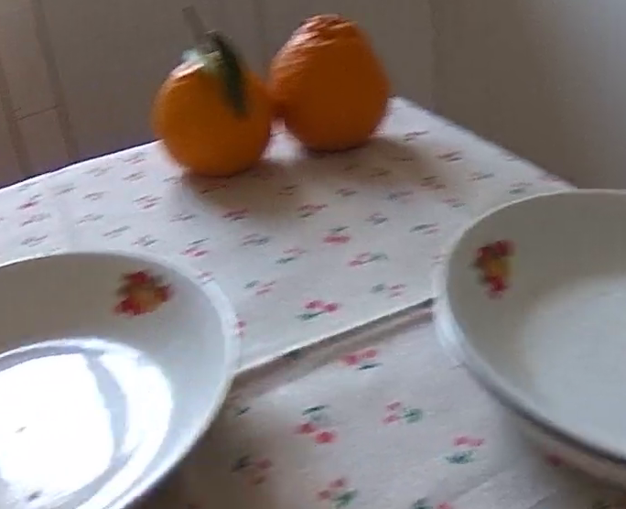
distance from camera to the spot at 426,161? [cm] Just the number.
44.8
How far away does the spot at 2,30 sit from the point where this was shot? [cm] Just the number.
98.9
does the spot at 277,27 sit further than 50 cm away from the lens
yes
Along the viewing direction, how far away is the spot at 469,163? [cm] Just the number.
44.0
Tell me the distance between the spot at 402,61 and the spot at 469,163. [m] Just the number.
0.982
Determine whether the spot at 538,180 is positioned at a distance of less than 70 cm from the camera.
yes
